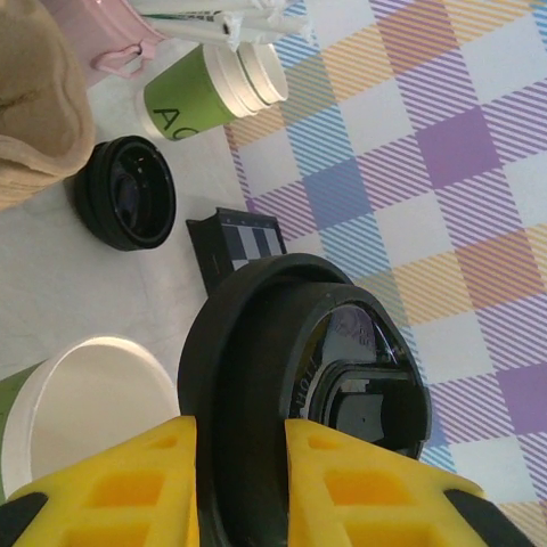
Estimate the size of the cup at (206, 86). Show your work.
True span ≈ 15.4 cm
Edges: (138, 110), (279, 62)
Span in the image = sqrt((279 - 138)^2 + (110 - 62)^2) = 149 px
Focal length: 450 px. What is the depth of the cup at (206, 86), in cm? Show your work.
Depth = focal length * true span / span in the image = 450 * 15.4 / 149 = 46.5 cm
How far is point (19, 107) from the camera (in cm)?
23.4
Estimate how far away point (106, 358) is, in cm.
19.0
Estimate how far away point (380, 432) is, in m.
0.139
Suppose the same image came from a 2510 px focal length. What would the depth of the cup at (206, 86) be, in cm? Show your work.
Depth = focal length * true span / span in the image = 2510 * 15.4 / 149 = 259.4 cm
